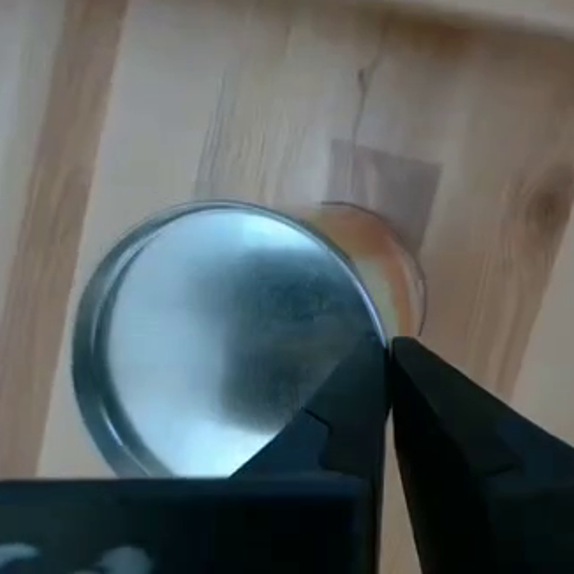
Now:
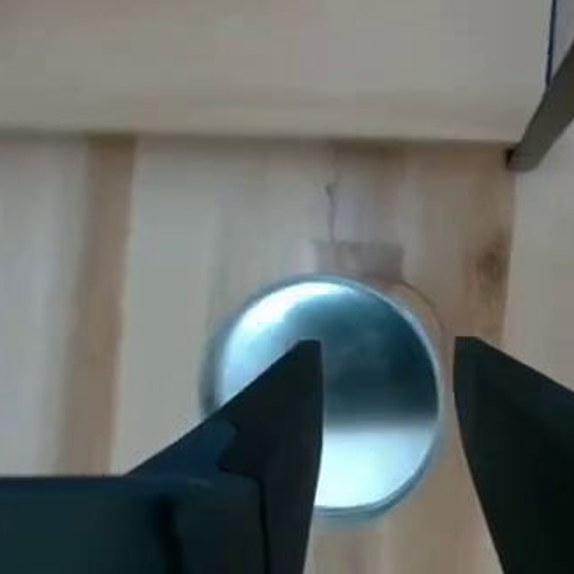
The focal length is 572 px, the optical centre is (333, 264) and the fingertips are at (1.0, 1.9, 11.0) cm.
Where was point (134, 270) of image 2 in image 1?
[110, 138]
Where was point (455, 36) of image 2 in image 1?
out of view
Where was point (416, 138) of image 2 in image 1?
[495, 13]
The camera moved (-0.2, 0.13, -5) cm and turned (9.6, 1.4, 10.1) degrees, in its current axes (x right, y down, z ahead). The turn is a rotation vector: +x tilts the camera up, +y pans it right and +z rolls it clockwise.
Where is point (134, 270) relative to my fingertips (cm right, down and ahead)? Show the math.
Same point in image 1: (110, 138)
Lens distortion: small
Corrected for the turn = (110, 138) rotated by (-9.6, -1.4, -10.1) degrees = (87, 276)
Shift in x = 87 - 134 = -47 px
Pixels from centre = 87 - 333 = -246 px
Depth = (focal length × move right - pixels from centre × move ahead) / shift = (572 × (-0.2) - (-246) × (-5)) / (-47) = (-114.4 - 1230) / (-47) = -1344.4 / (-47) = 28.6 cm
Right of the camera = (x - centre x) × depth / focal length = (134 - 333) × 28.6 / 572 = -10.0 cm
Down from the camera = (y - centre y) × depth / focal length = (270 - 264) × 28.6 / 572 = 0.3 cm
From the fingertips = (right, down, depth) - fingertips = (-10.0, 0.3, 28.6) - (1.0, 1.9, 11.0) = (-11.0, -1.6, 17.6) cm
Between the fingers? no
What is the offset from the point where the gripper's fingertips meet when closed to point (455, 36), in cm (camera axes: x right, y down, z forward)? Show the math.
Same point in image 1: out of view, so can't triangulate
Depth by eye ≈ 20.2 cm
Right of the camera = (x - centre x) × depth / focal length = (455 - 333) × 20.2 / 572 = 4.3 cm
Down from the camera = (y - centre y) × depth / focal length = (36 - 264) × 20.2 / 572 = -8.1 cm
From the fingertips = (right, down, depth) - fingertips = (4.3, -8.1, 20.2) - (1.0, 1.9, 11.0) = (3.3, -10.0, 9.2) cm
Between the fingers? no
